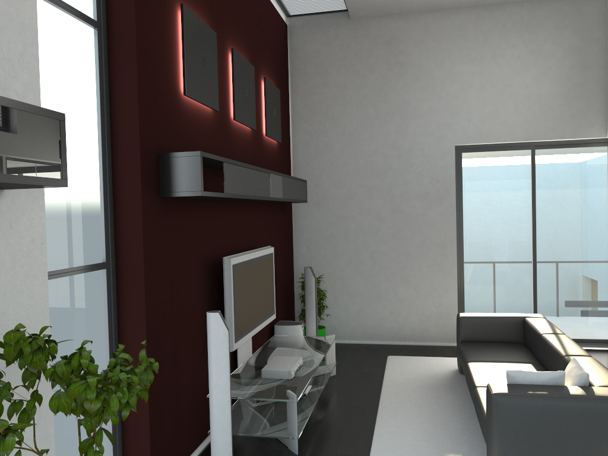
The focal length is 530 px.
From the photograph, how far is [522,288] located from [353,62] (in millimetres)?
3827

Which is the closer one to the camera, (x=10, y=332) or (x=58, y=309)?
(x=10, y=332)

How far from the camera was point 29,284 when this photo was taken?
2.36 m

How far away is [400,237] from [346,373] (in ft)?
6.93

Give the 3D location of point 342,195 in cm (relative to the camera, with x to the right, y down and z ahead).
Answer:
(54, -46, 736)

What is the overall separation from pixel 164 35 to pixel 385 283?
4660 mm

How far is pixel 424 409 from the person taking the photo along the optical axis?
191 inches

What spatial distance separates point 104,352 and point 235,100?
106 inches

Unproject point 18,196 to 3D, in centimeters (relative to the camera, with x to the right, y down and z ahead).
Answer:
(-125, -14, 231)

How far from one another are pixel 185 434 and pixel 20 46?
112 inches

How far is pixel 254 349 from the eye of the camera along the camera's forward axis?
18.5ft

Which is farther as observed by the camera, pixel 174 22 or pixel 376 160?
pixel 376 160

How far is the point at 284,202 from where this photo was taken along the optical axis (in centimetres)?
626

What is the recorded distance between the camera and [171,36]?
3.82 meters

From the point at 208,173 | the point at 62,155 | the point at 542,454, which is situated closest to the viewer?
the point at 62,155

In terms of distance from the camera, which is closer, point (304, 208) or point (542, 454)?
point (542, 454)

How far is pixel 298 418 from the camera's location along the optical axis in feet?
14.3

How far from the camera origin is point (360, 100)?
726 cm

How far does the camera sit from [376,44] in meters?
7.19

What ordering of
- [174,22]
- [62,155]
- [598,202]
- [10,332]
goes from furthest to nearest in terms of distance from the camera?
[598,202]
[174,22]
[62,155]
[10,332]

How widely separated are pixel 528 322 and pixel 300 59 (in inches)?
179

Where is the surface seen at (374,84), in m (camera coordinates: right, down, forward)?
(0.96, -1.97, 7.22)

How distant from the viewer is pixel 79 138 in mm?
3089
